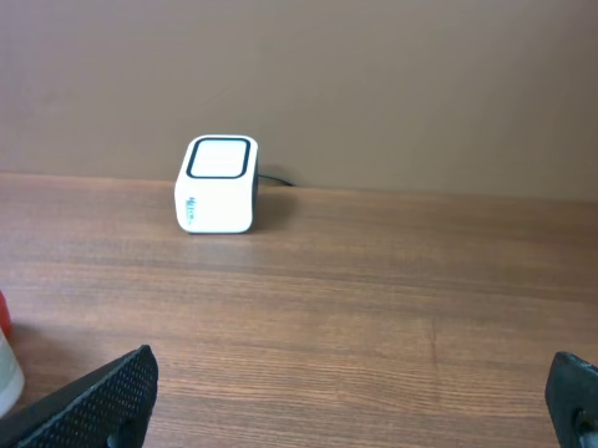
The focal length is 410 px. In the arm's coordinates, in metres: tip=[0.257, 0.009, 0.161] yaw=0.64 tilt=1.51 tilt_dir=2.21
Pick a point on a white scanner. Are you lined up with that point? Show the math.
White scanner: pixel (216, 182)
Spot straight below the gripper: below the picture
Gap right in the picture ≈ -0.158 m
Gap up in the picture ≈ 0.376 m
Picture right, in the arm's axes = (cos(yaw), sin(yaw)) = (cos(0.64), sin(0.64)) = (0.802, 0.597)
Picture up, in the arm's axes = (-sin(yaw), cos(yaw)) = (-0.597, 0.802)
Move = gap right × picture right + gap up × picture up = -0.158 × (0.802, 0.597) + 0.376 × (-0.597, 0.802) = (-0.351, 0.207) m
Goal = tip + move = (0.257, 0.009) + (-0.351, 0.207) = (-0.094, 0.216) m
Length of the move = √((-0.351)² + 0.207²) = 0.407 m
Lined up (within 0.02 m)? 0.407 ≥ 0.02, so no
